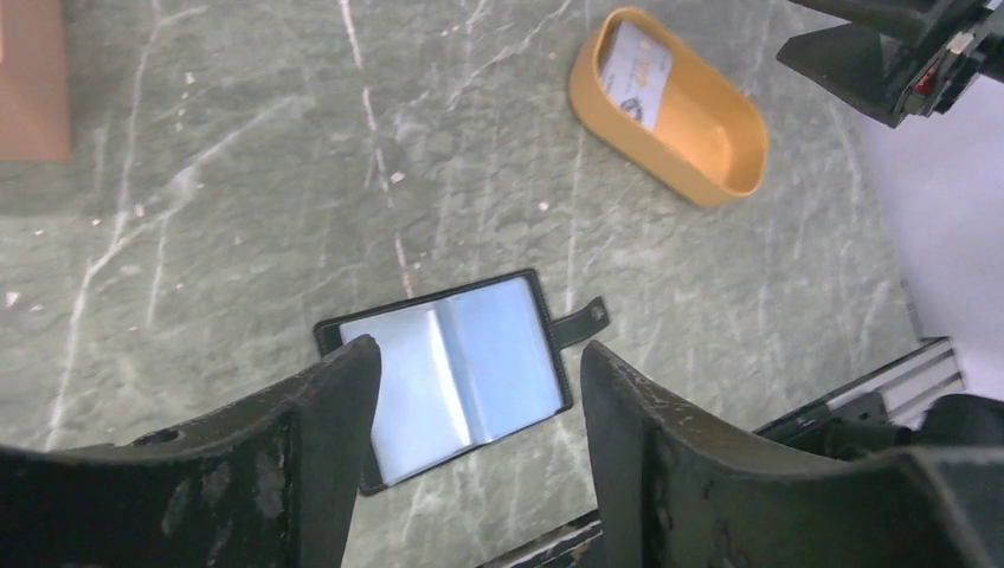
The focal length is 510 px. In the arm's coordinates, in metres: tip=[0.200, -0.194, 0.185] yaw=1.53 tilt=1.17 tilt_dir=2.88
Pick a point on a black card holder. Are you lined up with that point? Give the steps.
Black card holder: at (566, 330)
Where the gripper would land if it went straight down: (348, 373)
Offset right in the picture ~ 0.152 m
Offset up in the picture ~ 0.037 m
Picture right, in the arm's axes = (cos(yaw), sin(yaw)) = (cos(1.53), sin(1.53)) = (0.041, 0.999)
Picture up, in the arm's axes = (-sin(yaw), cos(yaw)) = (-0.999, 0.041)
Move = offset right * picture right + offset up * picture up = 0.152 * (0.041, 0.999) + 0.037 * (-0.999, 0.041) = (-0.031, 0.153) m
Target = tip + move = (0.200, -0.194) + (-0.031, 0.153) = (0.169, -0.041) m
Length of the move = sqrt((-0.031)**2 + 0.153**2) = 0.156 m
Lined up (within 0.02 m)? 0.156 >= 0.02, so no
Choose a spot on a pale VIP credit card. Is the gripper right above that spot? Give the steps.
Pale VIP credit card: at (639, 59)
Where the gripper would land if it went straight down: (348, 373)
Offset right in the picture ~ 0.200 m
Offset up in the picture ~ 0.256 m
Picture right, in the arm's axes = (cos(yaw), sin(yaw)) = (cos(1.53), sin(1.53)) = (0.041, 0.999)
Picture up, in the arm's axes = (-sin(yaw), cos(yaw)) = (-0.999, 0.041)
Move = offset right * picture right + offset up * picture up = 0.200 * (0.041, 0.999) + 0.256 * (-0.999, 0.041) = (-0.248, 0.210) m
Target = tip + move = (0.200, -0.194) + (-0.248, 0.210) = (-0.048, 0.016) m
Length of the move = sqrt((-0.248)**2 + 0.210**2) = 0.325 m
Lined up (within 0.02 m)? 0.325 >= 0.02, so no
